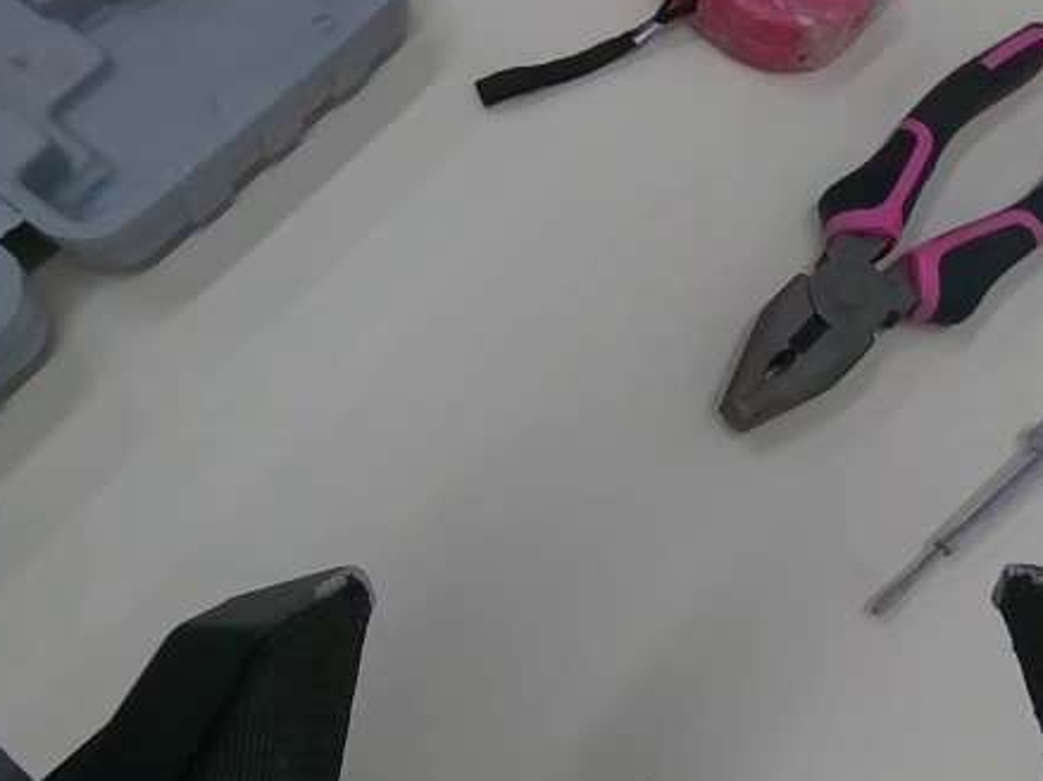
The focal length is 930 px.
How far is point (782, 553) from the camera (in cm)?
22.5
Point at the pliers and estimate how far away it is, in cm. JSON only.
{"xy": [832, 313], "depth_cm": 22.6}
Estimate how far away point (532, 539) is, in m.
0.22
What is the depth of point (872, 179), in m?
0.24
